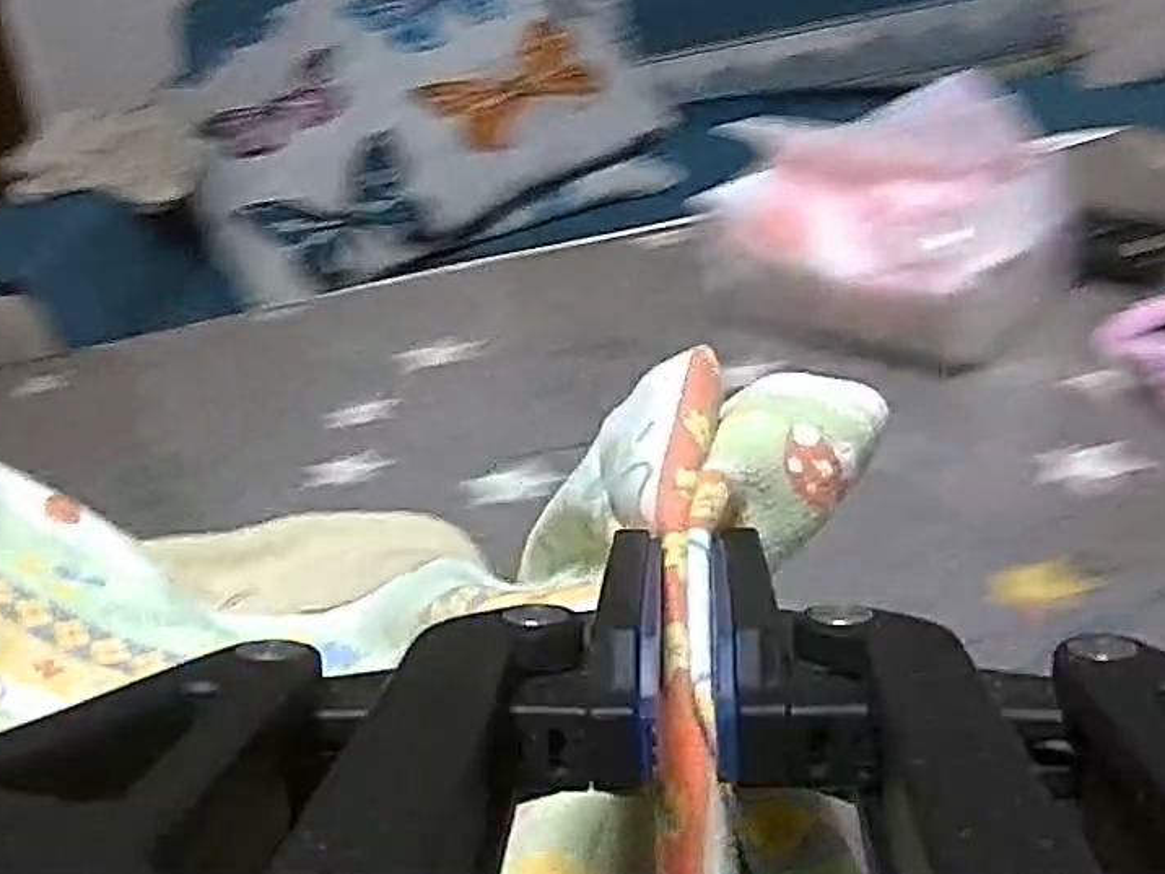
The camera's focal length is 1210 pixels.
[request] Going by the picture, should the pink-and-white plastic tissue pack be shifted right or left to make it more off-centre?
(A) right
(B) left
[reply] (A)
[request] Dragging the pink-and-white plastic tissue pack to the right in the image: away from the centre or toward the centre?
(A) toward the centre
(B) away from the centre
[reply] (B)
